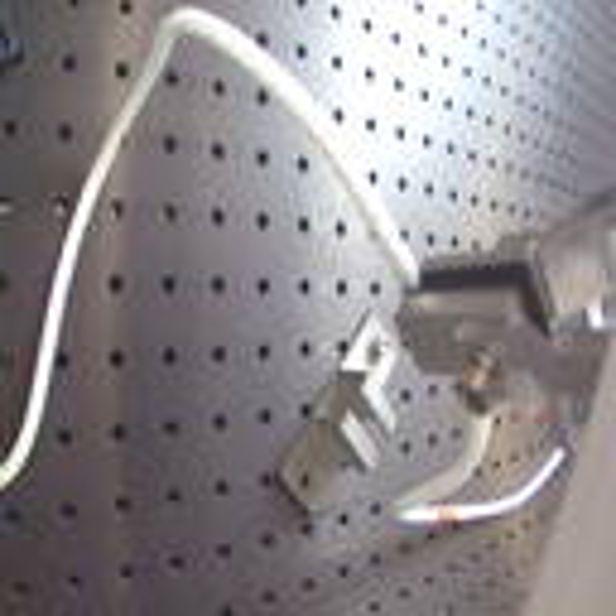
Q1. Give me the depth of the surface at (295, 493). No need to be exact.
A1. around 26 cm

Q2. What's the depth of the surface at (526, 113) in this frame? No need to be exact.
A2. around 40 cm

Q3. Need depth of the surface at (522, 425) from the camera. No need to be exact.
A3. around 39 cm

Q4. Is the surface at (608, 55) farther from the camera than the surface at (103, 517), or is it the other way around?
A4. the surface at (608, 55)

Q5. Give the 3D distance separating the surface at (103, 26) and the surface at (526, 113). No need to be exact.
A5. around 35 cm

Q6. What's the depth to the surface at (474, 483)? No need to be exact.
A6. around 35 cm

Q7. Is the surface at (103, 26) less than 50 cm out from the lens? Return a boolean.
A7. true

